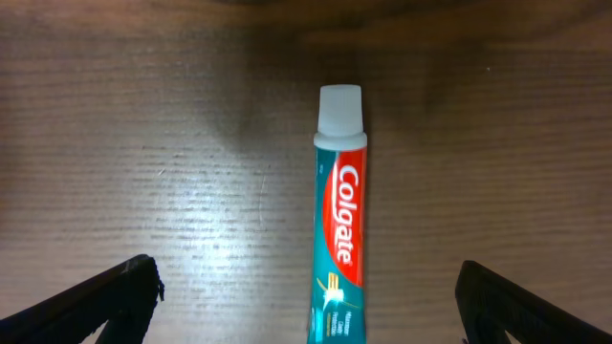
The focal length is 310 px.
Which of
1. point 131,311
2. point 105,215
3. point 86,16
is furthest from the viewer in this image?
point 105,215

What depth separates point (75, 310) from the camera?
65mm

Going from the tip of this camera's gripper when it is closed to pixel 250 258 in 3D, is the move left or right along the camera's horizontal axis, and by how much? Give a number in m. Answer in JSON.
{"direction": "left", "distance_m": 0.027}

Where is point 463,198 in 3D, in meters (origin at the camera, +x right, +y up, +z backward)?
(0.079, -0.014, -0.152)

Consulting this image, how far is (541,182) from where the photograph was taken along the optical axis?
0.150 m

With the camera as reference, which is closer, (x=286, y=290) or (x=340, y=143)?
(x=340, y=143)

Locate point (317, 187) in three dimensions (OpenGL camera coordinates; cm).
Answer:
(0.6, -0.7, -13.0)

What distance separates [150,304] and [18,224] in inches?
4.31

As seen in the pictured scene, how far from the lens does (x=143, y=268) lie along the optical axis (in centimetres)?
8.9

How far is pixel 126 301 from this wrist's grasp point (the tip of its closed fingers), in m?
0.048

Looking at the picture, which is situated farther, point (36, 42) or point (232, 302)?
point (232, 302)

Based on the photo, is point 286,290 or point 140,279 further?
point 286,290

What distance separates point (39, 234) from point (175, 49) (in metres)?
0.115

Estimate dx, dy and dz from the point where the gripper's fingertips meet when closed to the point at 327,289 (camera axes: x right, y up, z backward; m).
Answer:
(0.012, -0.022, -0.052)

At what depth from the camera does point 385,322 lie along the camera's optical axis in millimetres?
175

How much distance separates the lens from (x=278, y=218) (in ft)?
0.499

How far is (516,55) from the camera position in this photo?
0.131 metres

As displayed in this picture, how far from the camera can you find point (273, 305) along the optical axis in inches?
6.65

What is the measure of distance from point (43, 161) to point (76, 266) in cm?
5.6

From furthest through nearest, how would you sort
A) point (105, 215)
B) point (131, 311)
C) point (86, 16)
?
point (105, 215), point (86, 16), point (131, 311)

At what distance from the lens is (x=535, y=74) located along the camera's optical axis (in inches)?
5.26

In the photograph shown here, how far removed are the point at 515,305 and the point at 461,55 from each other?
10.2 cm

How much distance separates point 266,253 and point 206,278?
1.39 inches

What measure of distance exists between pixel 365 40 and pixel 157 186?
4.47 inches

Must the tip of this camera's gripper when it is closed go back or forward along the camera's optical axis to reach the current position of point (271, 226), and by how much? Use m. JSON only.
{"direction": "forward", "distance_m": 0.059}

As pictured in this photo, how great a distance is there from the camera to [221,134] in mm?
138

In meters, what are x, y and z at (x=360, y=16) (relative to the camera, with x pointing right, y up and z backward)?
(0.023, 0.062, -0.125)
